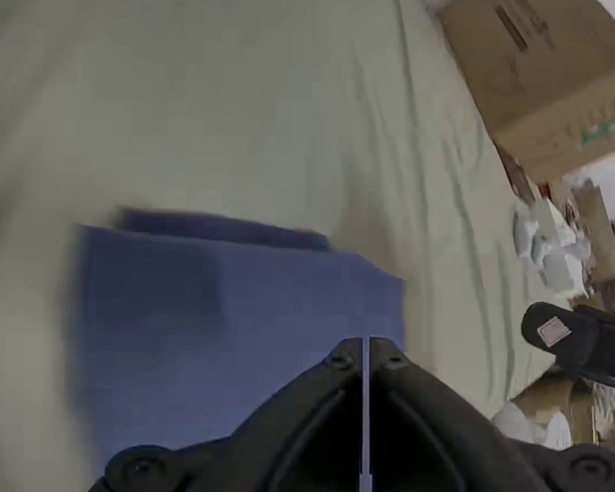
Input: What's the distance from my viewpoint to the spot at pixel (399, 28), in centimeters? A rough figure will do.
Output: 55
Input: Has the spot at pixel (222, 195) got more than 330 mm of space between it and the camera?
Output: no
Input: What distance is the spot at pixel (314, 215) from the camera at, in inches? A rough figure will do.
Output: 10
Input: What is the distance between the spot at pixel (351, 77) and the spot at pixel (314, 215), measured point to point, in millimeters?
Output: 218
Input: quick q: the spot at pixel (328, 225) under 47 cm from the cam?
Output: yes
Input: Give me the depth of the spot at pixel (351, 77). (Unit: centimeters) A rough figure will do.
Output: 37
